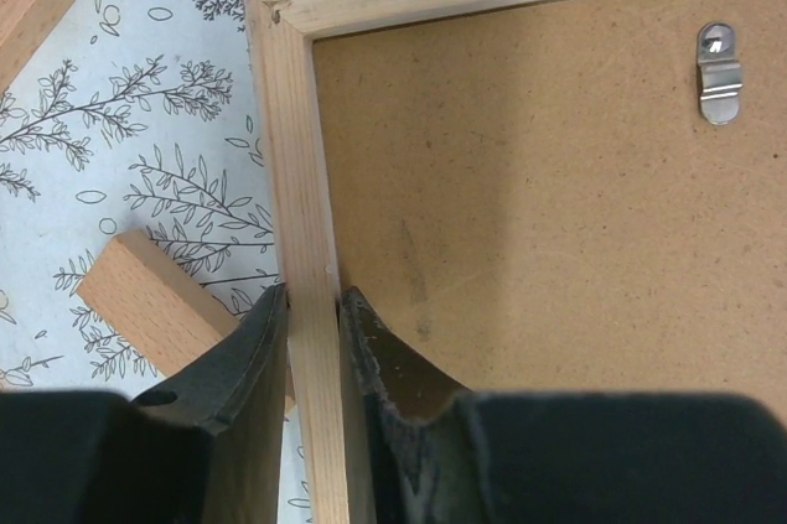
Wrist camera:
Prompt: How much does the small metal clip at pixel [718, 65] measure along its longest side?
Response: The length of the small metal clip at pixel [718, 65] is about 0.9 in.

